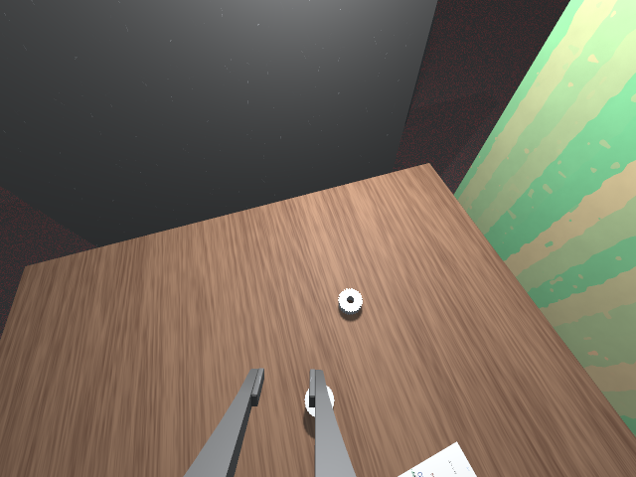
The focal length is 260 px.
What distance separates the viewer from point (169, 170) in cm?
57.8

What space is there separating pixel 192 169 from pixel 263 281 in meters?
0.332

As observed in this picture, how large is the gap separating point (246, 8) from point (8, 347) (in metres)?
0.651

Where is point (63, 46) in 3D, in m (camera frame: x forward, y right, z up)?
(0.368, -0.361, 0.272)

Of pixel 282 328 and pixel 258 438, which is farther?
pixel 282 328

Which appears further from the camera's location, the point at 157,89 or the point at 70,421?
the point at 157,89

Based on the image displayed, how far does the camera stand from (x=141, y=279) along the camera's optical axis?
0.468 metres

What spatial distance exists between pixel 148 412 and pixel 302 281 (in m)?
0.282

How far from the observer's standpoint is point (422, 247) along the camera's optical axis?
474mm

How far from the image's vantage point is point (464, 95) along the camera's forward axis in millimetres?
2248

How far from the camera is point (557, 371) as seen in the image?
364 millimetres

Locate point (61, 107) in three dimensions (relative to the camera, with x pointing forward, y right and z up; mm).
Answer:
(427, -422, 215)

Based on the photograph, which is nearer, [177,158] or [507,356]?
[507,356]

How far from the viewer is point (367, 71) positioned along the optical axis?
52.1 centimetres

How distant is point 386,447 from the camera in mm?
329

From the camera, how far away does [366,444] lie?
33.2 cm

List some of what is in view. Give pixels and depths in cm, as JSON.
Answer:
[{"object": "gear", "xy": [354, 298], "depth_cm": 41.2}]

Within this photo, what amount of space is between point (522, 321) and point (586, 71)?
1.273 feet
